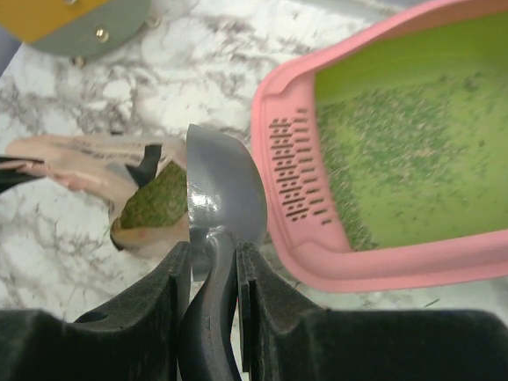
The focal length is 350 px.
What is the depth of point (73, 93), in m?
0.607
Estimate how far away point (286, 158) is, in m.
0.384
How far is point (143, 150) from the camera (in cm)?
28.7
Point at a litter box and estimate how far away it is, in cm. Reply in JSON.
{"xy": [381, 130], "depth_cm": 45.0}
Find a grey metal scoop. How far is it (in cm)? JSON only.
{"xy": [226, 192], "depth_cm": 16.0}
